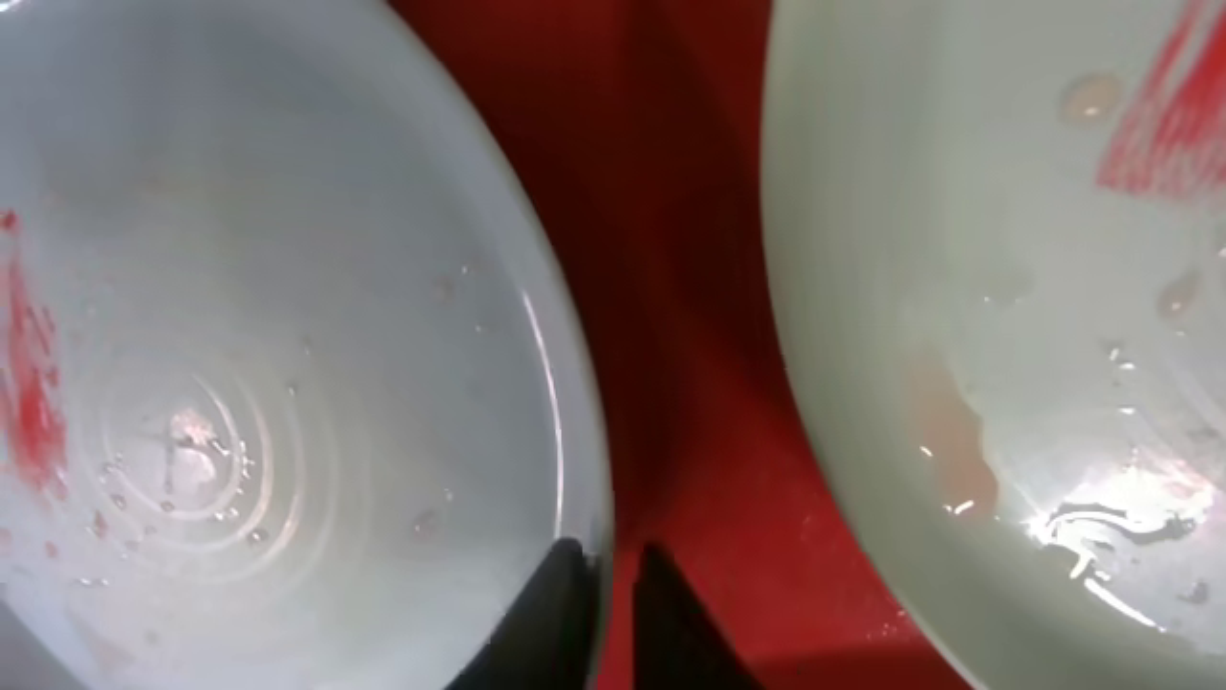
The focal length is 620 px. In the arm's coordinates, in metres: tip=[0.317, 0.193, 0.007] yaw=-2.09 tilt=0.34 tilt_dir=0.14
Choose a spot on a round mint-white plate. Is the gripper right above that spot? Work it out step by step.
Round mint-white plate: at (288, 345)
Spot straight below the gripper: (617, 545)
Error right in the image ~ -0.060 m
Error up in the image ~ 0.031 m
Image right, in the arm's axes = (cos(yaw), sin(yaw)) = (cos(-2.09), sin(-2.09)) = (-0.496, -0.868)
Image up, in the arm's axes = (-sin(yaw), cos(yaw)) = (0.868, -0.496)
Move = error right * image right + error up * image up = -0.060 * (-0.496, -0.868) + 0.031 * (0.868, -0.496) = (0.057, 0.037) m
Goal = tip + move = (0.317, 0.193) + (0.057, 0.037) = (0.374, 0.230) m
Distance to move = sqrt(0.057**2 + 0.037**2) = 0.068 m
Lined up (within 0.02 m)? 0.068 >= 0.02, so no
